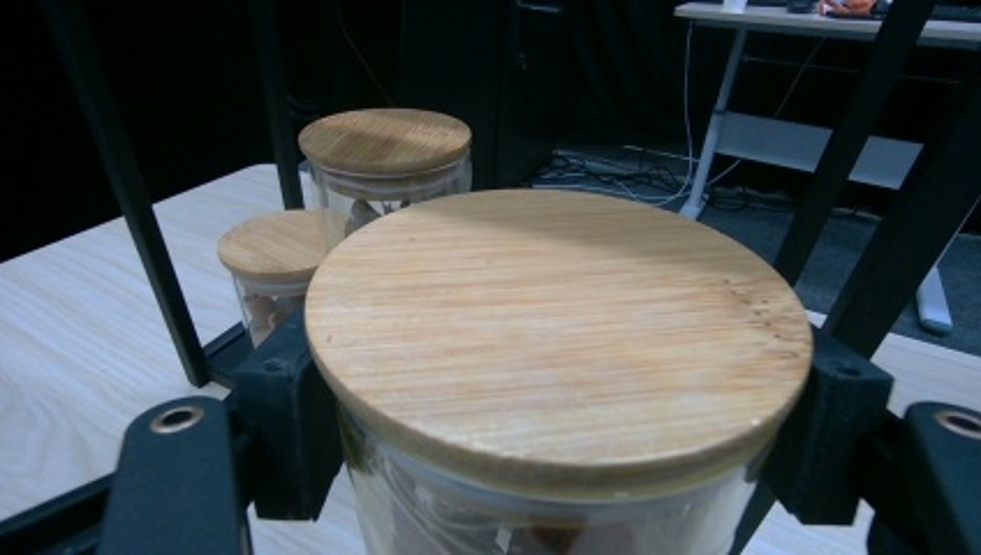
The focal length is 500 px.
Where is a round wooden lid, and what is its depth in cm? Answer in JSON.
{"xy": [561, 341], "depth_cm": 6.2}
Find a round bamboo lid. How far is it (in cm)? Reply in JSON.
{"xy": [271, 248], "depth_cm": 24.9}
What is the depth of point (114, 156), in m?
0.225
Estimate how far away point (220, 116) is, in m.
1.403
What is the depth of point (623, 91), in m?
2.071
